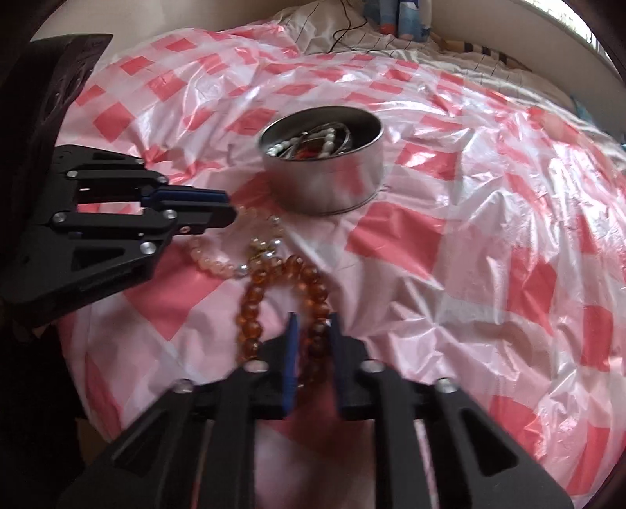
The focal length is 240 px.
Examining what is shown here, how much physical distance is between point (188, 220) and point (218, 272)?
0.127ft

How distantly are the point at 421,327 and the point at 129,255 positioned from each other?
0.139 metres

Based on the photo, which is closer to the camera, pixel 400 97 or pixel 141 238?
pixel 141 238

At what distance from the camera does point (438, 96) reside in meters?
0.298

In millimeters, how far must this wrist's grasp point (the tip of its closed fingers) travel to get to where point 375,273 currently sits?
44

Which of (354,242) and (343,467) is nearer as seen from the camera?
(343,467)

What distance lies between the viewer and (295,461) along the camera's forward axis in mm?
75

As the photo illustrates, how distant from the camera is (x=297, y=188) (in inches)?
6.18

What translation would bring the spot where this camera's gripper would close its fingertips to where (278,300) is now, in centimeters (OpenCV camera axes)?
(-2.1, -1.6, -0.1)

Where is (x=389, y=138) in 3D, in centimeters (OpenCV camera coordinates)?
(7.6, -12.5, 21.2)

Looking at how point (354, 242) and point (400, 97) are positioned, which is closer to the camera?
point (354, 242)

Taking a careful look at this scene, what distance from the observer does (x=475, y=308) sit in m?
0.110

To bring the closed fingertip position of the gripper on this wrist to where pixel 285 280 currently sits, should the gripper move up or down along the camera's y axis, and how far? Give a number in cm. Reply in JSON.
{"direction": "up", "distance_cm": 2.7}

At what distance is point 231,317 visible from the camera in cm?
12.3

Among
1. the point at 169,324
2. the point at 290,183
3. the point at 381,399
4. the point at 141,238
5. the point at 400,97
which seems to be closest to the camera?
the point at 381,399

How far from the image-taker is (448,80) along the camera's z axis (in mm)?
352

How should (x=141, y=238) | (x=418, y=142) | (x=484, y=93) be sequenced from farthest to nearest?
(x=484, y=93) → (x=418, y=142) → (x=141, y=238)

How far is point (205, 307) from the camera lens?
12.6 centimetres

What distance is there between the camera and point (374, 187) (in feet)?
0.549

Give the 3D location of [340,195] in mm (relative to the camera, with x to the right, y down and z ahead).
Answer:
(18, -45, 158)

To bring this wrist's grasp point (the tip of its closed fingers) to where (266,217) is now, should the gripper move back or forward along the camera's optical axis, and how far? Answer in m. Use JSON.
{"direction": "forward", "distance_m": 0.035}

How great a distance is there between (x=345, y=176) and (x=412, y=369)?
0.388ft

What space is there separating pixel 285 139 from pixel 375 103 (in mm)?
158

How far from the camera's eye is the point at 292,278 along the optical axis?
0.134 meters

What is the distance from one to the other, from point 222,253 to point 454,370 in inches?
5.88

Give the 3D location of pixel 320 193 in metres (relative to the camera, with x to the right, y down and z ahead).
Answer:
(0.004, -0.046, 0.156)

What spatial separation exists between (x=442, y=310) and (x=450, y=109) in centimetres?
32.8
